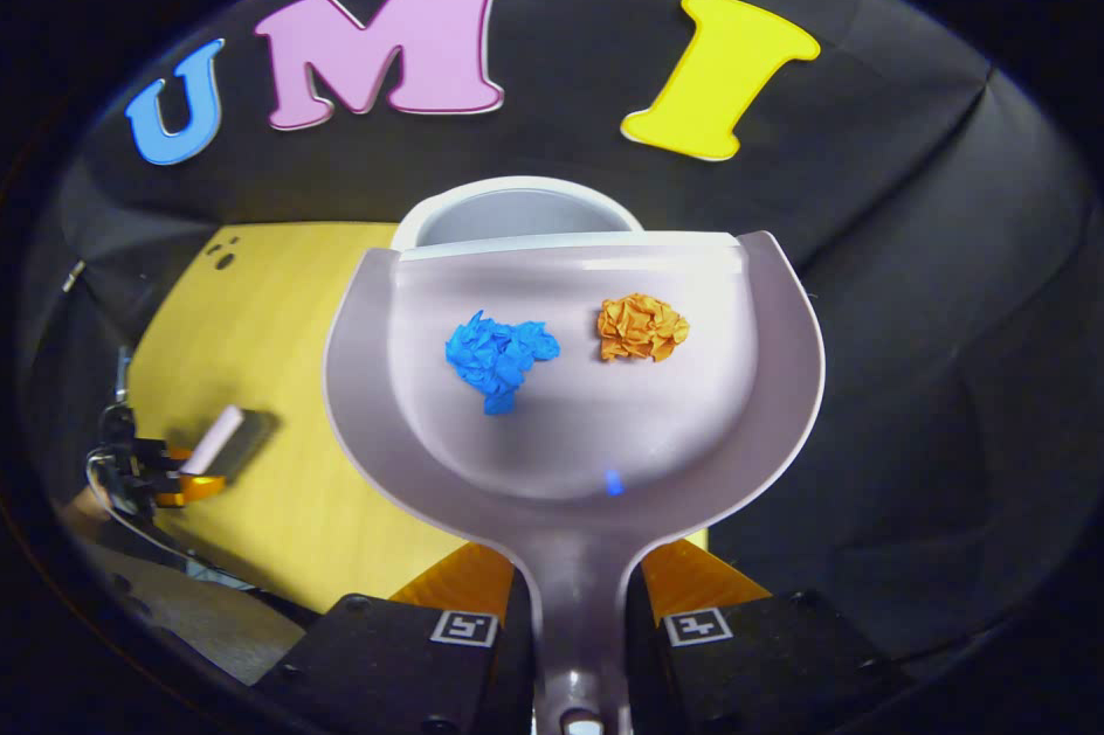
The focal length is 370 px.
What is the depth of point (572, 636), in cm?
7.6
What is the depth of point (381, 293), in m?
0.174
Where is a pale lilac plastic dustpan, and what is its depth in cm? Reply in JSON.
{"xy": [573, 396], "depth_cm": 16.8}
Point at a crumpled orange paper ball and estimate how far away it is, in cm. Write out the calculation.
Location: (640, 327)
Opposite edges: (597, 327), (689, 327)
Size in the image = 689 - 597 = 92 px
Actual size ~ 4.4 cm
Distance from the camera = focal length * actual size / size in the image = 370 * 4.4 / 92 = 17.7 cm
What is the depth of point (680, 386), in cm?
16.7
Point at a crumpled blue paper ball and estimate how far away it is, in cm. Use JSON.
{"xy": [501, 354], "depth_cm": 17.0}
